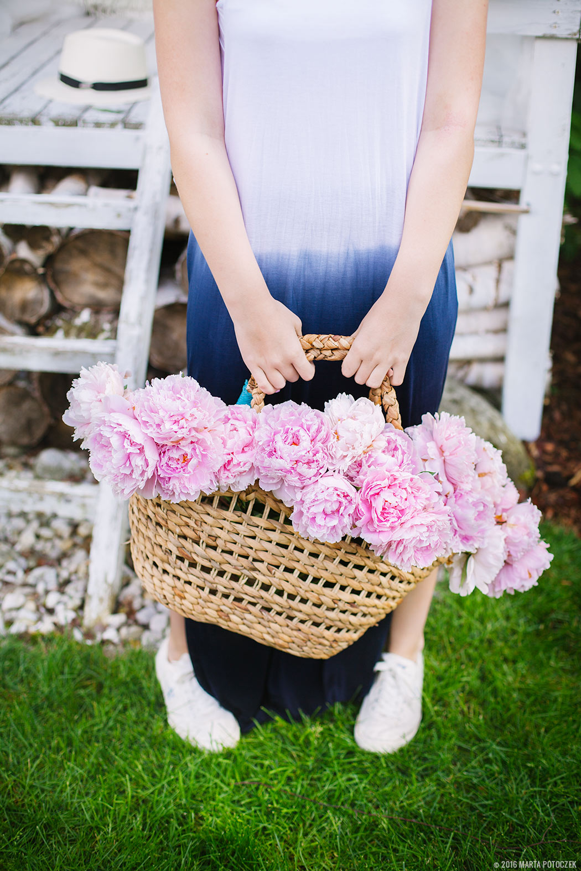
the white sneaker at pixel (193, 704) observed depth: 1308 mm
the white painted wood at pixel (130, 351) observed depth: 1501 mm
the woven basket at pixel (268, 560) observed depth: 1048 mm
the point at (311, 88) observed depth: 1016 mm
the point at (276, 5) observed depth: 994 mm
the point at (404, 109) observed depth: 1027 mm
